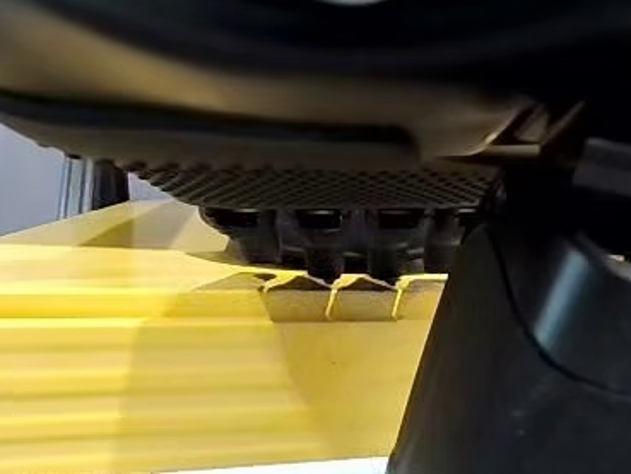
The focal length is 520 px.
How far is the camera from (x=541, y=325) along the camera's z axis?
5.5 centimetres

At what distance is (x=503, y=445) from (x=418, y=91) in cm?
4.3

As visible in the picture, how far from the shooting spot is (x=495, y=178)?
0.073 meters

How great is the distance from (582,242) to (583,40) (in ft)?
0.065

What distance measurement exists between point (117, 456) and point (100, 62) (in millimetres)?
140

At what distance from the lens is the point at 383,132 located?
0.203 feet

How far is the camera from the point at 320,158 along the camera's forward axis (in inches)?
2.64

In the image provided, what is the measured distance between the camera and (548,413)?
5.6 cm

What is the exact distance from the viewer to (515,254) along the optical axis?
61 mm

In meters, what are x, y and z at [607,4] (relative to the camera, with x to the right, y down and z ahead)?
(0.026, -0.021, 0.047)

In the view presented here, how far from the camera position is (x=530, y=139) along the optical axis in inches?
2.44

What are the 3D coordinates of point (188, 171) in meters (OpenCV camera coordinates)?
(-0.018, -0.009, 0.079)

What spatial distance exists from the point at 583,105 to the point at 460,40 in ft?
0.057

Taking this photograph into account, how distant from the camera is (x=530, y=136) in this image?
6.2 cm

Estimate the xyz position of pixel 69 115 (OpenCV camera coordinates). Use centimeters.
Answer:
(-2.6, -1.3, 6.0)

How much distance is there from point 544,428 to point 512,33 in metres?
0.043

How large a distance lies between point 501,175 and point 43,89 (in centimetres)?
5.5

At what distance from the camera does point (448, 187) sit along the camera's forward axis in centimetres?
8.0
